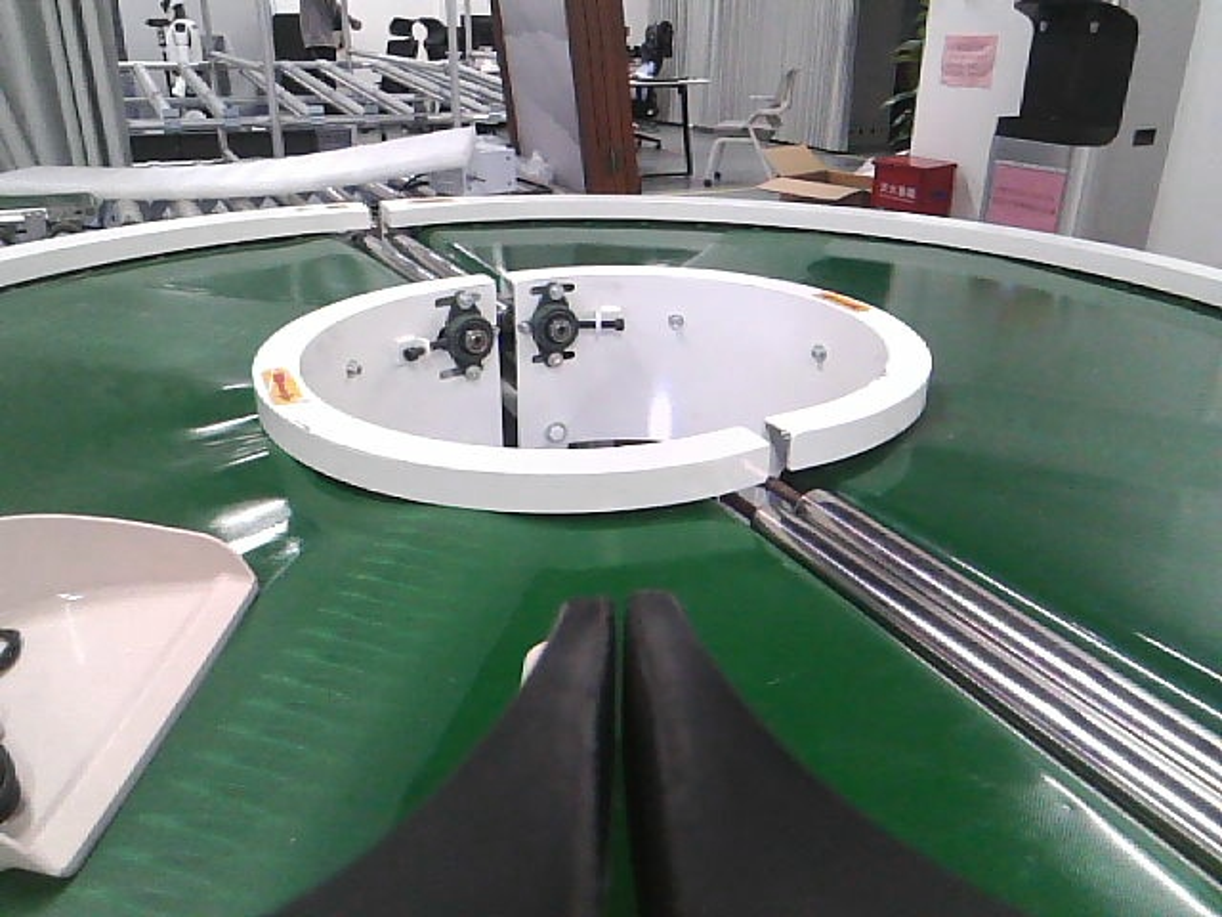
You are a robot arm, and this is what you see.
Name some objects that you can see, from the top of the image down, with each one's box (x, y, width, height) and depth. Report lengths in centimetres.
1. small white object: [519, 151, 35, 34]; 216.9 cm
2. white curved plastic frame: [380, 195, 842, 111]; 166.0 cm
3. white curved plastic frame: [0, 203, 372, 85]; 120.7 cm
4. white curved plastic frame: [252, 267, 680, 247]; 116.6 cm
5. black round knob: [544, 309, 35, 41]; 115.2 cm
6. black round knob: [456, 315, 39, 44]; 109.0 cm
7. metal rail: [735, 487, 487, 388]; 45.8 cm
8. small white object: [0, 516, 256, 361]; 54.5 cm

